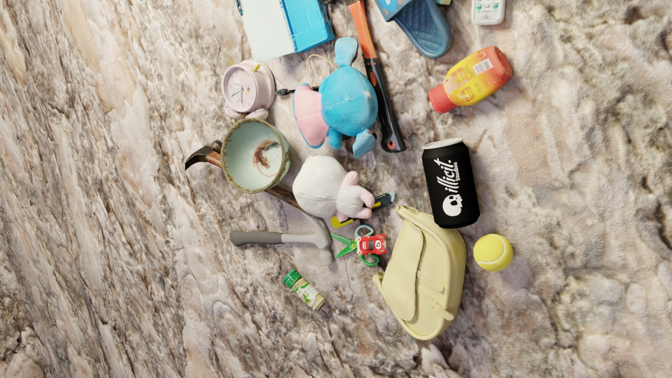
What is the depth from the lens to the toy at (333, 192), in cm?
97.9
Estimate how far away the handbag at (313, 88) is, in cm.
95.6
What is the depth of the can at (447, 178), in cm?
84.1
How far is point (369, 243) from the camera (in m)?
0.95
